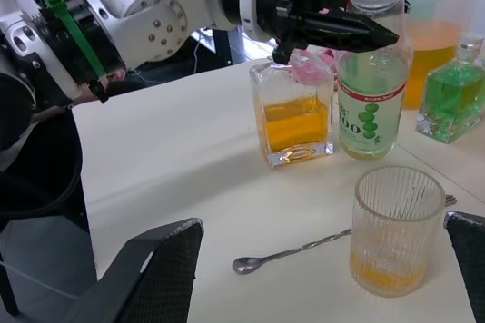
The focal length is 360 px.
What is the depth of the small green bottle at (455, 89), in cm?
43.8
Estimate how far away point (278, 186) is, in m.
0.431
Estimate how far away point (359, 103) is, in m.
0.357
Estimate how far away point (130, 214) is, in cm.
40.3
